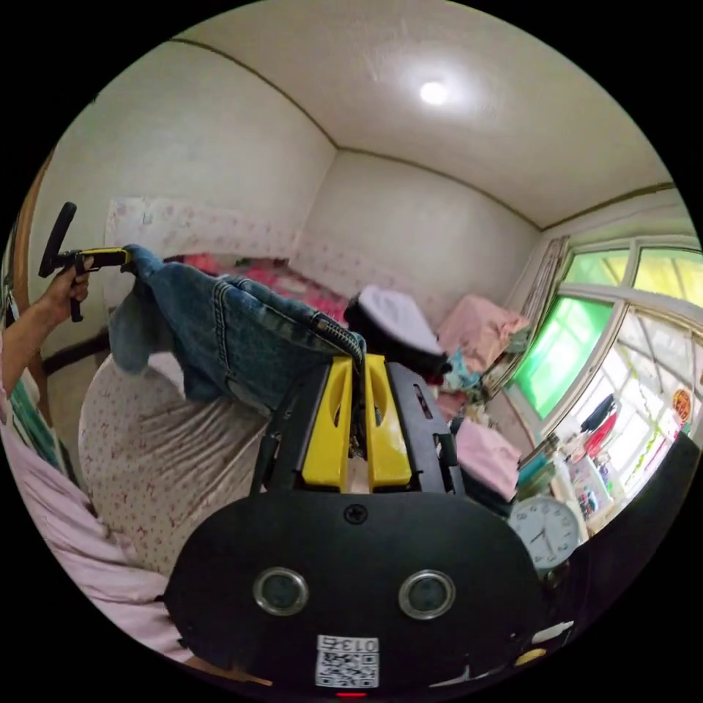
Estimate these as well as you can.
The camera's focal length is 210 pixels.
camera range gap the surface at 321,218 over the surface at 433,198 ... 50 cm
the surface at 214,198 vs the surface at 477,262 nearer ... The surface at 214,198
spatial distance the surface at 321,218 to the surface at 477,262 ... 223 cm
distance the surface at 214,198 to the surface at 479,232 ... 303 cm
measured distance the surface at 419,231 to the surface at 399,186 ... 71 cm
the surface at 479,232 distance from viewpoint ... 205 cm
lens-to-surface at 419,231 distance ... 228 cm
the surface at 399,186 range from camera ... 216 cm
